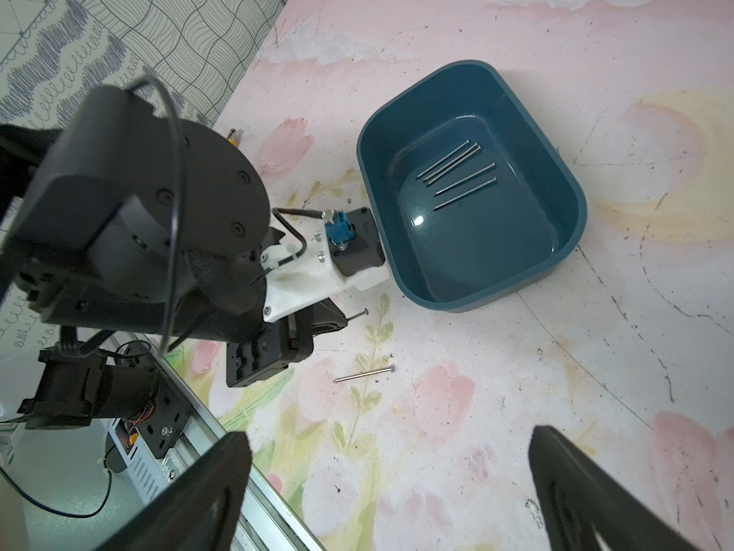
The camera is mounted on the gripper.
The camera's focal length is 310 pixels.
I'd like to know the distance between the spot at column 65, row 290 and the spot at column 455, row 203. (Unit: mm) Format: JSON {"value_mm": 320}
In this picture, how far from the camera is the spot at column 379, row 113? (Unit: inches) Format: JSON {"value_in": 14}
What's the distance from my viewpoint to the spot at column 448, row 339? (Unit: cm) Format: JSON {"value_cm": 31}
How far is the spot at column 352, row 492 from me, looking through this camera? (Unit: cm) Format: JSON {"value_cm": 30}
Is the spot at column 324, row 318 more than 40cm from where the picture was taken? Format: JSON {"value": false}
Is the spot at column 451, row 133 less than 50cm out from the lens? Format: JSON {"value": true}
